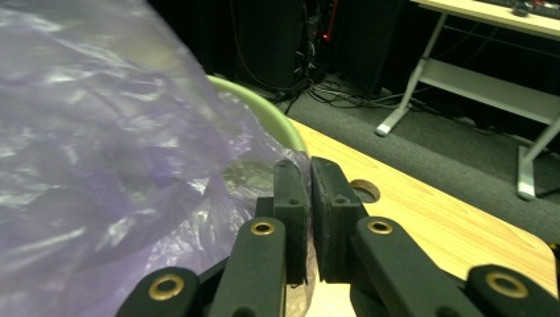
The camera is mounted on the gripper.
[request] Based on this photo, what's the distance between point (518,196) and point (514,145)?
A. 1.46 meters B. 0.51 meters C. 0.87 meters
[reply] B
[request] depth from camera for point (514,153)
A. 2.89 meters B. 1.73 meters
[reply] B
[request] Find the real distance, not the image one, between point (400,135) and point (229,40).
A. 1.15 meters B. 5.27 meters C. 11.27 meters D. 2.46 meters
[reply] A
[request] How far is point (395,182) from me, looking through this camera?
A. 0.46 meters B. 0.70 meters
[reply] A
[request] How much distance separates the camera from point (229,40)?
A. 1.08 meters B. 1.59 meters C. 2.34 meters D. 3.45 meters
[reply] B
